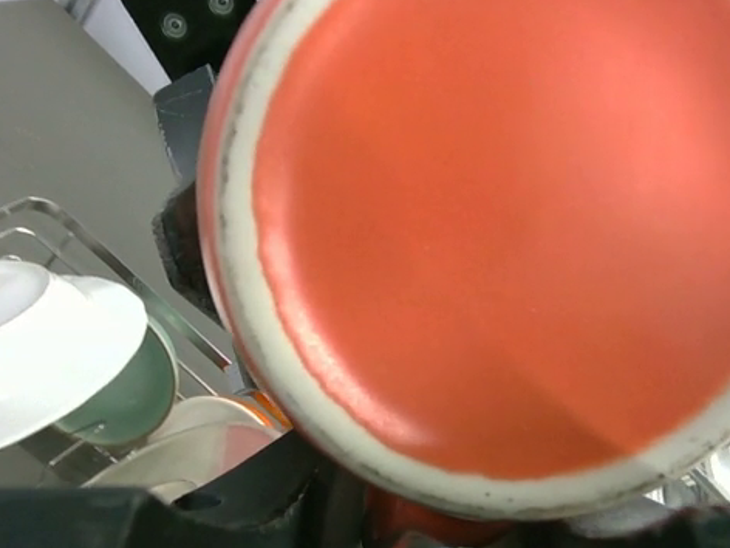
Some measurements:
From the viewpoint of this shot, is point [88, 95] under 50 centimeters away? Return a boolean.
False
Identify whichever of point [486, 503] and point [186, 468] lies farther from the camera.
Point [186, 468].
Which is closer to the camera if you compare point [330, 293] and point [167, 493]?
Point [330, 293].
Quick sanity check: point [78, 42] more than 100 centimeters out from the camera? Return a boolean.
False
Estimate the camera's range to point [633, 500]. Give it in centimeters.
About 6.3 centimeters.
